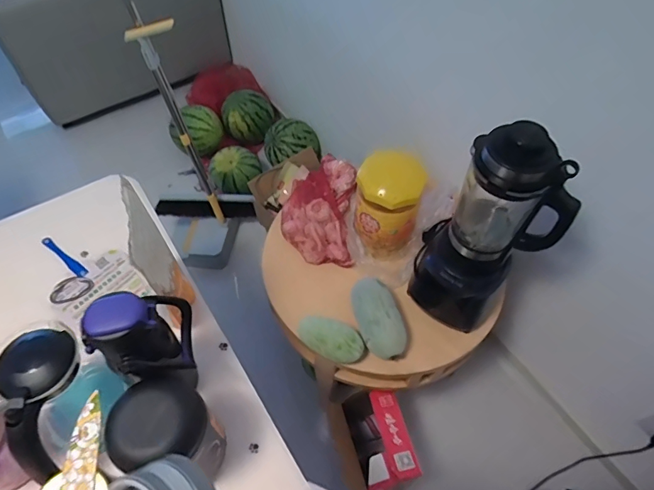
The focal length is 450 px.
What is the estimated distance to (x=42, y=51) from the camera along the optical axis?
169.0 cm

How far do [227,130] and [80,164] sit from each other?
2.468ft

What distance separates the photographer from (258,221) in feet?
5.286

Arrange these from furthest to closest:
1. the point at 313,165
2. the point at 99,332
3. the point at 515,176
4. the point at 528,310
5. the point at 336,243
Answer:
1. the point at 313,165
2. the point at 528,310
3. the point at 336,243
4. the point at 515,176
5. the point at 99,332

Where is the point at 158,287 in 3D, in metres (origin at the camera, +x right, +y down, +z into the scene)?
(-0.228, 0.057, 0.609)

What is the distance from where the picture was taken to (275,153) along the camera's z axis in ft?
5.866

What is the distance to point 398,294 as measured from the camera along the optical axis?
1064 millimetres

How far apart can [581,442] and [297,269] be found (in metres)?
1.001

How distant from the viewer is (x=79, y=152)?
2.077 metres

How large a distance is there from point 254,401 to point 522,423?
102.8 cm

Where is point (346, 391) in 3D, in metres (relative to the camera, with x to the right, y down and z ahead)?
(0.049, 0.366, 1.122)

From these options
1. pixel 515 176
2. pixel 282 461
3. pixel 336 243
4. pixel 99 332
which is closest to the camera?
pixel 99 332

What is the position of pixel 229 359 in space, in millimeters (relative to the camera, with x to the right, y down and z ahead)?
(-153, 178, 703)

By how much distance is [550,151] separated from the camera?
28.01 inches

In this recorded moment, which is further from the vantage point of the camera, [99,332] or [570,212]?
[570,212]

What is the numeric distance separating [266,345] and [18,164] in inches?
61.20

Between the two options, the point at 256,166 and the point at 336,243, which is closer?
the point at 336,243

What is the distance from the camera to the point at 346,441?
3.500ft

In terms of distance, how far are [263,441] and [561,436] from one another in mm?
1090

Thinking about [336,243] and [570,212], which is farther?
[336,243]

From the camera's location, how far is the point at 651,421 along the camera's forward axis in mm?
1099

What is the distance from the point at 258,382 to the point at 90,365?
112.3 centimetres

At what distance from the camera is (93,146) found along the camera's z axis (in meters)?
2.048
